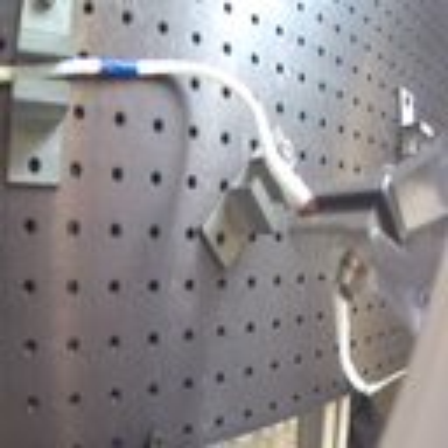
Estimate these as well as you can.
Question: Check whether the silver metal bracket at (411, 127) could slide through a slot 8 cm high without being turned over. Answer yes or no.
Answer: Yes

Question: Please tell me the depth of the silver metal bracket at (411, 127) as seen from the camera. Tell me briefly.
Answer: Maybe 37 cm.

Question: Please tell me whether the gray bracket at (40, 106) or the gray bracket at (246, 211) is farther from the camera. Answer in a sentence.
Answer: The more distant is the gray bracket at (246, 211).

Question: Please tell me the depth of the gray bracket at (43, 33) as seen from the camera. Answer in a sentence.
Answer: The camera is 16 cm from the gray bracket at (43, 33).

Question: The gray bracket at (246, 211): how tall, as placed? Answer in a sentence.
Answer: I'd say 3 cm.

